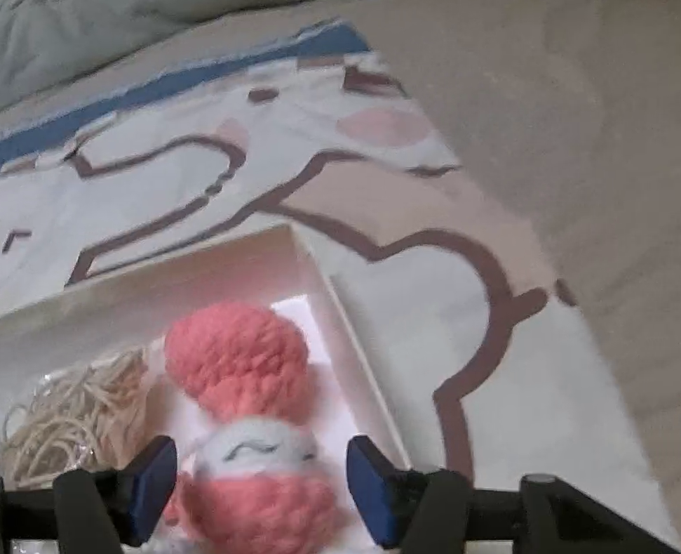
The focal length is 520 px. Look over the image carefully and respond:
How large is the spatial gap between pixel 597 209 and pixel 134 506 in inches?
12.90

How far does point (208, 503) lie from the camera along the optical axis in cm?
14.4

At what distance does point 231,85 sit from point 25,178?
7.47 inches

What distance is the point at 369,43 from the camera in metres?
0.48

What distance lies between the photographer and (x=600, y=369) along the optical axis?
0.672 feet

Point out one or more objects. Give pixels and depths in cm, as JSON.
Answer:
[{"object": "pink doll", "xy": [254, 427], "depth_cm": 15.7}]

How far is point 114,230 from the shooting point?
0.32m

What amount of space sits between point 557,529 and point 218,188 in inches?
12.02

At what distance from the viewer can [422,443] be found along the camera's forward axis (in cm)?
21.1

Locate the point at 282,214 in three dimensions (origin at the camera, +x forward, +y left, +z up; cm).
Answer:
(30.4, 3.3, 3.7)

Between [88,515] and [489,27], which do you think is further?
[489,27]

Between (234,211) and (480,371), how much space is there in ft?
0.58

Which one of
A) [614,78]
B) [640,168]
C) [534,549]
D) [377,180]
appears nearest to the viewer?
[534,549]

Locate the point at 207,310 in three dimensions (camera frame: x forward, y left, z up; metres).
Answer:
(0.212, 0.055, -0.013)

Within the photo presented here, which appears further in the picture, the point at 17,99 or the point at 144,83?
the point at 17,99

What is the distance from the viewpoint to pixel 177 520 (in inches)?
5.90

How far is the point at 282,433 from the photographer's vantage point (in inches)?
6.16

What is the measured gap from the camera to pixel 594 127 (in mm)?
378
